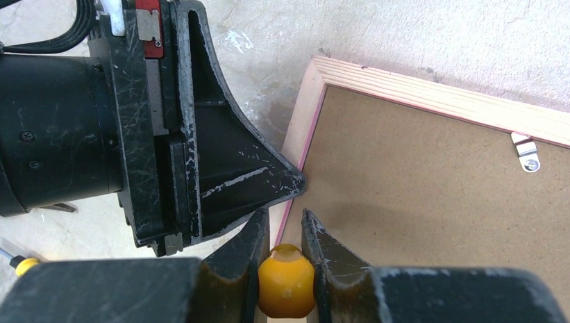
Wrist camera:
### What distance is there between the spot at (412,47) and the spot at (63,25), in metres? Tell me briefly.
roughly 0.321 meters

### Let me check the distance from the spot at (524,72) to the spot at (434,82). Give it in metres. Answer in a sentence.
That's roughly 0.044 meters.

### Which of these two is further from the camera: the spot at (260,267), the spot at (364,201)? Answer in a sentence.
The spot at (364,201) sits farther back.

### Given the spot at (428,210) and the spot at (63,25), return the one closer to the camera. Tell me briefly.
Looks like the spot at (428,210).

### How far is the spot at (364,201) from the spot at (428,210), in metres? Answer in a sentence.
The distance is about 0.036 meters.

